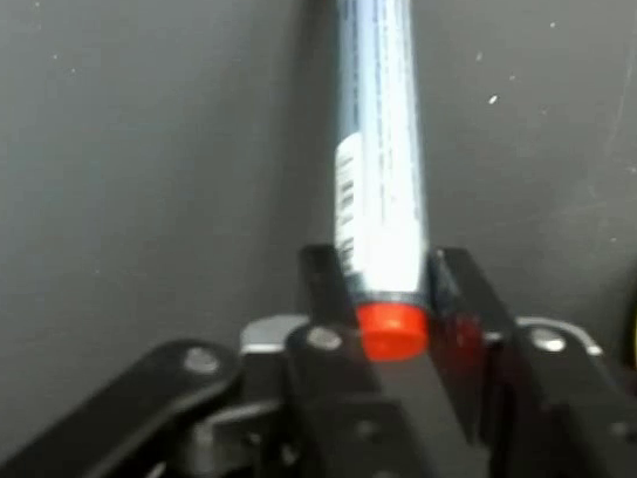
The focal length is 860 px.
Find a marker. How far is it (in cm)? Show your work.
Position in the image: (379, 173)
Opposite edges: (338, 113), (417, 113)
Size in pixels = 417 - 338 = 79 px
Actual size: about 1.7 cm
Distance from the camera = focal length * actual size / size in pixels = 860 * 1.7 / 79 = 18.5 cm
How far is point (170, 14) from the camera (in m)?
0.239
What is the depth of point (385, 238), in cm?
16.6
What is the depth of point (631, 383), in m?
0.124
